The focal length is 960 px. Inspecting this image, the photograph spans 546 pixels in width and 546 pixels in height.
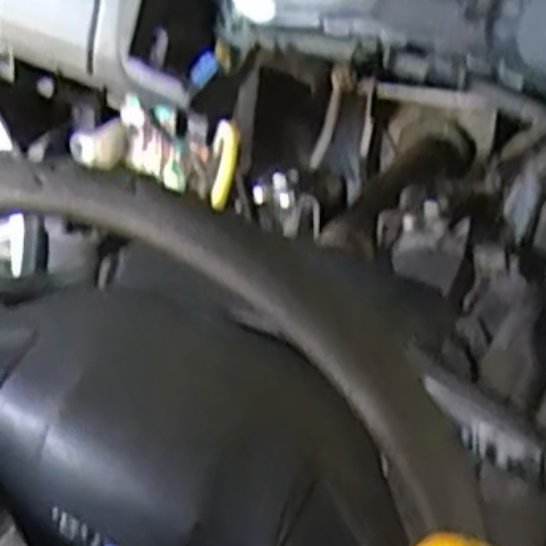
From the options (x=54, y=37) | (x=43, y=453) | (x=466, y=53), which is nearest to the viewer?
(x=43, y=453)

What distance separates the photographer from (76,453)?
49.1 centimetres

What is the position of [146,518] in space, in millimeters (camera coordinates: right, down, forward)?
(-64, 124, 478)

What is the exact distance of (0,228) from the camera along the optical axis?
41.16 inches

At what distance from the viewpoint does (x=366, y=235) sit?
2.434 feet

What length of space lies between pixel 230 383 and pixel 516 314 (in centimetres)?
60.0

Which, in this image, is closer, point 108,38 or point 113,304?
point 113,304

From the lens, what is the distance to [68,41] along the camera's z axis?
0.702 meters

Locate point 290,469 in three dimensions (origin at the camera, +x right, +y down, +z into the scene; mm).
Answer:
(8, 97, 473)

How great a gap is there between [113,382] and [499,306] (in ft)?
2.019

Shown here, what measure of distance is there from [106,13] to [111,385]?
10.54 inches

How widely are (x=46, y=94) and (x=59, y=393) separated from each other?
36.1 cm

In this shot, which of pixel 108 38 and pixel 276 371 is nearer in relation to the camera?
pixel 276 371

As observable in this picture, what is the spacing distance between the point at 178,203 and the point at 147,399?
143 millimetres

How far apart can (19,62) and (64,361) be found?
1.034 ft

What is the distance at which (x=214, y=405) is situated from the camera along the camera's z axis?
0.501 meters

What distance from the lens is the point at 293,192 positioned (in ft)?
2.418

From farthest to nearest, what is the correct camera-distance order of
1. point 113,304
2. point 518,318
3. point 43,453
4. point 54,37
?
point 518,318 > point 54,37 > point 113,304 > point 43,453

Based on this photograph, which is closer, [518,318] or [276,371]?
[276,371]

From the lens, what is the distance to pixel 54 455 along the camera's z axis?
491mm

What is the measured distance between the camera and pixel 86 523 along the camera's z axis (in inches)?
19.18

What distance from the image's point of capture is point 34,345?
20.59 inches

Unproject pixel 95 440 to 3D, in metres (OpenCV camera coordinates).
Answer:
(-0.093, 0.088, 0.494)
